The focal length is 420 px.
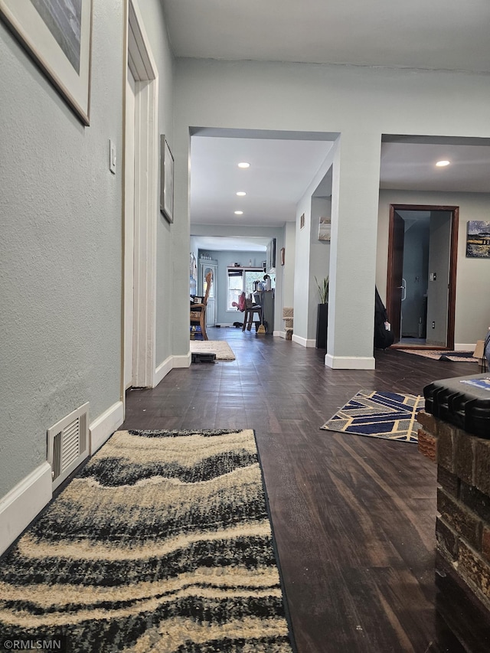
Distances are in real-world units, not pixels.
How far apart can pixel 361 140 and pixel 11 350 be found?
362cm

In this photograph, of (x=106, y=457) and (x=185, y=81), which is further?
(x=185, y=81)

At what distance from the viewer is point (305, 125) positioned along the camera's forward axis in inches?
143

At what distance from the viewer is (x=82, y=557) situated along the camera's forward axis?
835 millimetres

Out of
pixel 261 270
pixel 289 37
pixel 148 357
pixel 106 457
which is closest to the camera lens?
pixel 106 457

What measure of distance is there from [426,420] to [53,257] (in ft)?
3.30

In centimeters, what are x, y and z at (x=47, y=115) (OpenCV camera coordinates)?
(-51, -54, 108)

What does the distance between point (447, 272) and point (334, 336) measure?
12.5 feet

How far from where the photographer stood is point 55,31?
1093mm

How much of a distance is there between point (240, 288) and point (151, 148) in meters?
11.6

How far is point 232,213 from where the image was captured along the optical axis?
26.9 ft

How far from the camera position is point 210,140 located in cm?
462

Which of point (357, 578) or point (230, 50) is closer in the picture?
point (357, 578)

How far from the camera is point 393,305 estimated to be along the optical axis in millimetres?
6355

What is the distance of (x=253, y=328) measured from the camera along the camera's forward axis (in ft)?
39.4

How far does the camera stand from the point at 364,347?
3.83m

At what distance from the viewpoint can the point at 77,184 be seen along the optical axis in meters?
1.30

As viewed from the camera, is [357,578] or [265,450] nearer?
[357,578]

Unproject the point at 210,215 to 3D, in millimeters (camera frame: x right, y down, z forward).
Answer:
(-684, -2228, 8383)

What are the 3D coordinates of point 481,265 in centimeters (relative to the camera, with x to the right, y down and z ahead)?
(353, -91, 622)

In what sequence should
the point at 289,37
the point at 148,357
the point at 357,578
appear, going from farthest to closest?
the point at 289,37 → the point at 148,357 → the point at 357,578

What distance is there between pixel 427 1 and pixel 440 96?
1.01m

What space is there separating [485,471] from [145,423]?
4.77 feet
